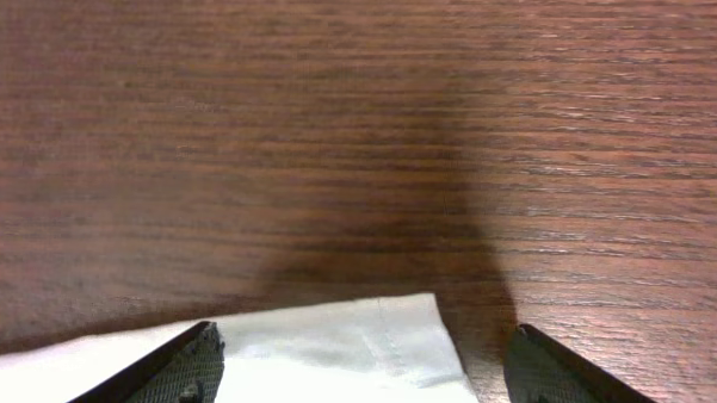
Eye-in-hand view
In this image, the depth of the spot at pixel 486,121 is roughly 0.10 metres.
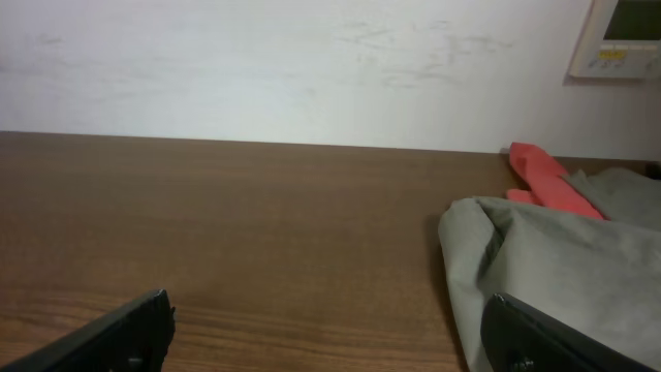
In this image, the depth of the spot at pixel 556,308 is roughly 0.27 metres.
